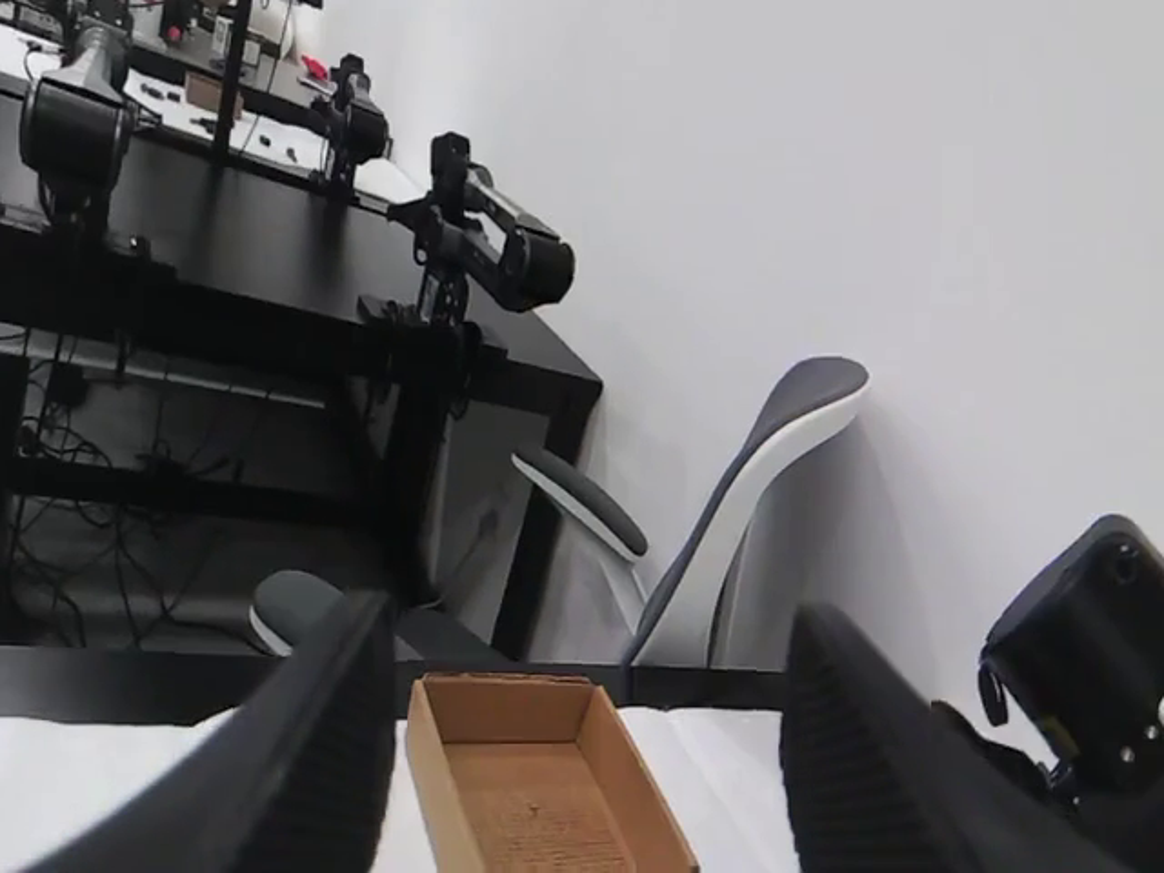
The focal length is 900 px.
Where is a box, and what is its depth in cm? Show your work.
Pixel: (548, 784)
Opposite edges: (413, 773), (650, 773)
Span in the image = 650 - 413 = 237 px
Actual span ~ 12.3 cm
Distance from the camera = focal length * actual span / span in the image = 900 * 12.3 / 237 = 46.7 cm
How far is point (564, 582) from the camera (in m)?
1.12
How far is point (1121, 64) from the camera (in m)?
0.63
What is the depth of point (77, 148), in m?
0.73
